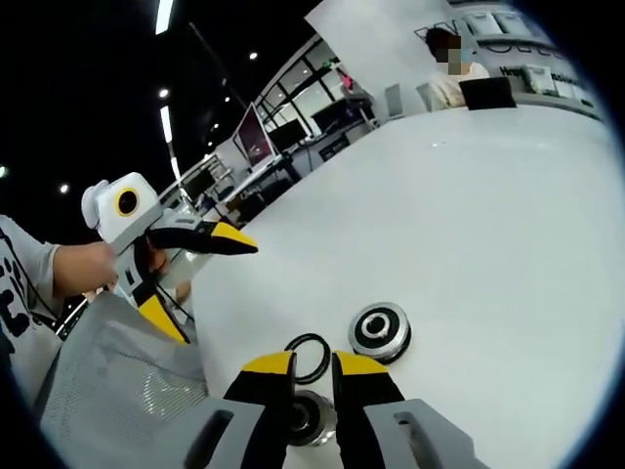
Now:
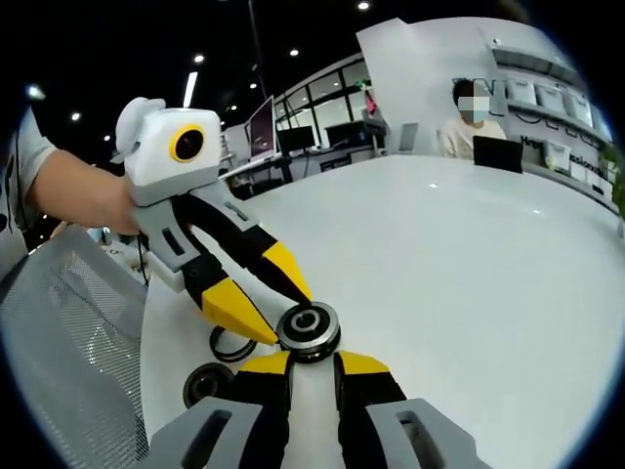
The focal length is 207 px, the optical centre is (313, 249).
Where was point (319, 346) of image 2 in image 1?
[396, 347]
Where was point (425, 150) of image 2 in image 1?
[415, 109]
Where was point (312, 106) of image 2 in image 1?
[290, 100]
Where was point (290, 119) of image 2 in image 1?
[274, 118]
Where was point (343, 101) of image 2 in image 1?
[318, 85]
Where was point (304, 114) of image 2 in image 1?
[285, 110]
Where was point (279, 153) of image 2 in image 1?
[279, 155]
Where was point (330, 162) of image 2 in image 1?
[328, 148]
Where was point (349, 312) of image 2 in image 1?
[409, 301]
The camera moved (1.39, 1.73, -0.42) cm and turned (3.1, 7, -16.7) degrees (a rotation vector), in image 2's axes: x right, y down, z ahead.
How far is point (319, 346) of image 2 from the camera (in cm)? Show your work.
Same point in image 1: (396, 347)
Lens distortion: too large to triangulate
Estimated depth: about 11.9 cm
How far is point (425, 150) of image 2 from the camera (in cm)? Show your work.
Same point in image 1: (415, 109)
Lens distortion: too large to triangulate
Estimated depth: about 189.6 cm
